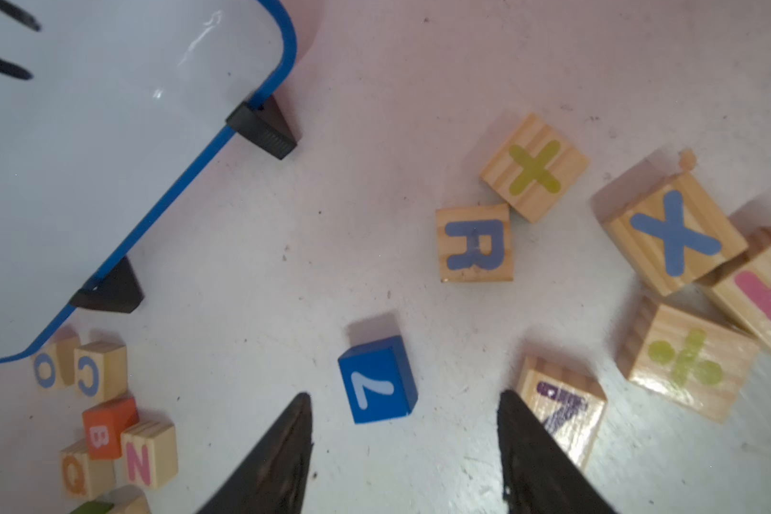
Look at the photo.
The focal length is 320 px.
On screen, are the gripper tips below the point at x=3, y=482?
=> nope
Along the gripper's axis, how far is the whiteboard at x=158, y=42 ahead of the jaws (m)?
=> 0.079 m
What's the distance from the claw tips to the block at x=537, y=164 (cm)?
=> 9.3 cm
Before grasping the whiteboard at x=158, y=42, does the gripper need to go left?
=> yep
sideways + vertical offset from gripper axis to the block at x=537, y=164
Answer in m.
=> right 0.048 m, then up 0.052 m
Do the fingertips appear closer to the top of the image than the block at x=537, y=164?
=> nope
